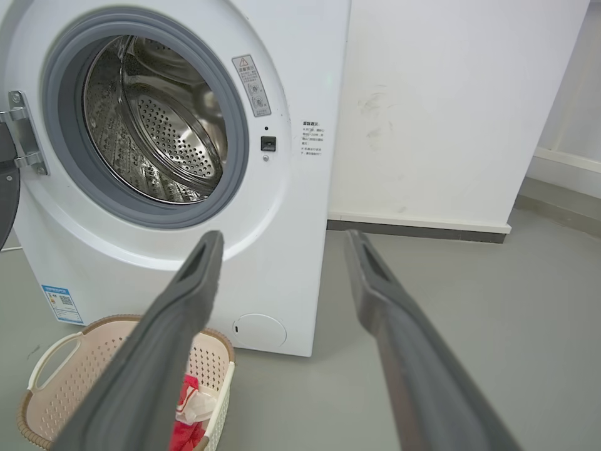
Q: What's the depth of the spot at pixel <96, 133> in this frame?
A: 22.1 inches
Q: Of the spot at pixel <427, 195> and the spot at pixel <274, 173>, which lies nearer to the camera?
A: the spot at pixel <274, 173>
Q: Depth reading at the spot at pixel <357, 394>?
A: 24.9 inches
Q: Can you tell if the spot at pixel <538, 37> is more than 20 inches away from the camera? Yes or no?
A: yes
